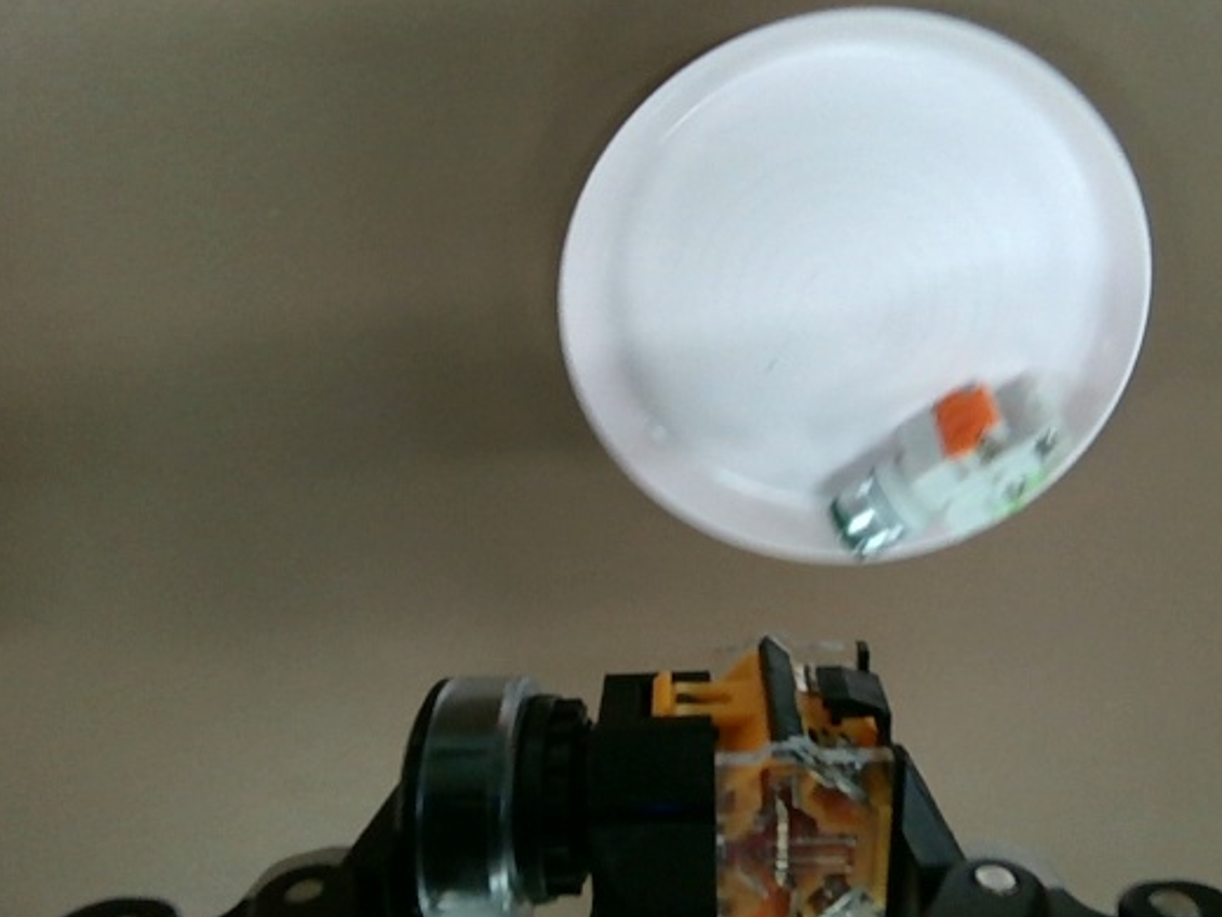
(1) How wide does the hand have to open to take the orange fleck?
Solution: 2.0 cm
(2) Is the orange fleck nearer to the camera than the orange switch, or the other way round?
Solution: the orange switch
